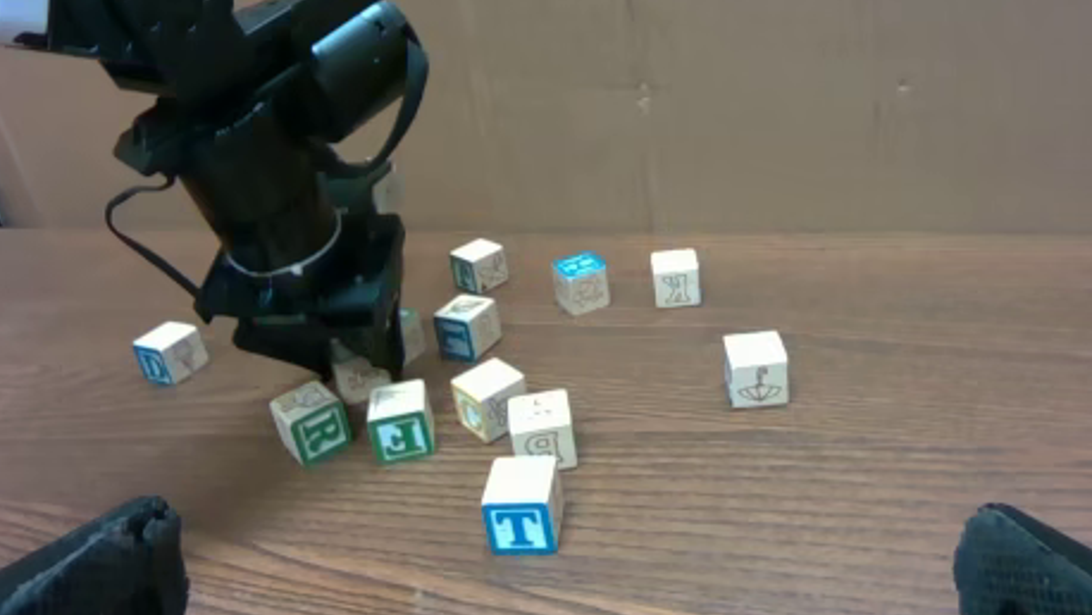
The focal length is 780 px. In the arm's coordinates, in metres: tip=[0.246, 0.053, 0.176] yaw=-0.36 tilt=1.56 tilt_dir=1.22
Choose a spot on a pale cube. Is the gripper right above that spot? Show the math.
Pale cube: pixel (752, 351)
Going straight down, the gripper lands: below the image
Offset right in the image: about 0.066 m
Offset up in the image: about 0.279 m
Image right, in the arm's axes = (cos(yaw), sin(yaw)) = (cos(-0.36), sin(-0.36)) = (0.936, -0.352)
Image up, in the arm's axes = (-sin(yaw), cos(yaw)) = (0.352, 0.936)
Move = offset right * image right + offset up * image up = 0.066 * (0.936, -0.352) + 0.279 * (0.352, 0.936) = (0.160, 0.238) m
New position = tip + move = (0.246, 0.053) + (0.160, 0.238) = (0.406, 0.291) m
Length of the move = sqrt(0.160^2 + 0.238^2) = 0.287 m
Lined up (within 0.02 m)? 0.287 >= 0.02, so no
